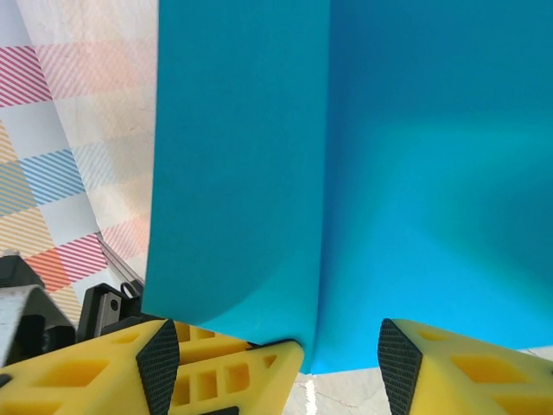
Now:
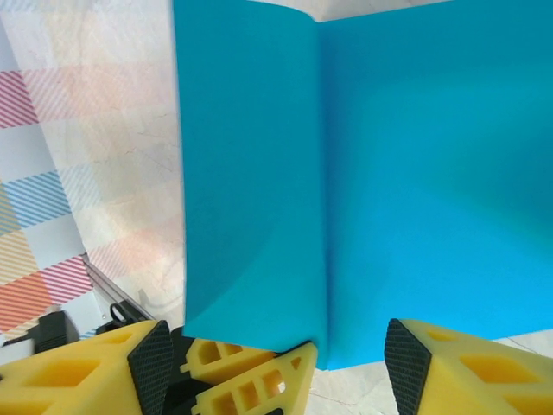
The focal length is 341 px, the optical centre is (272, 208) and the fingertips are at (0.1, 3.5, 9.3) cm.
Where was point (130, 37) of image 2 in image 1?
[128, 4]
